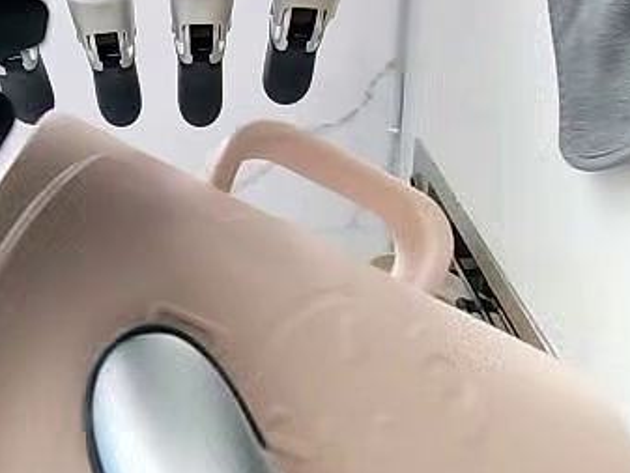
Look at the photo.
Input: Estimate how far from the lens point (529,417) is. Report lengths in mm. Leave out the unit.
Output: 137
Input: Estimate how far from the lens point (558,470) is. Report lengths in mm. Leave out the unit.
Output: 137
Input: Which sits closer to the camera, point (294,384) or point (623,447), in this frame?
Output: point (294,384)
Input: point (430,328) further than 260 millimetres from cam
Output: No.
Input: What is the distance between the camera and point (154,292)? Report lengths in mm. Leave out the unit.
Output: 104
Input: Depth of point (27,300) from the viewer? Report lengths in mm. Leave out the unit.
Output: 97
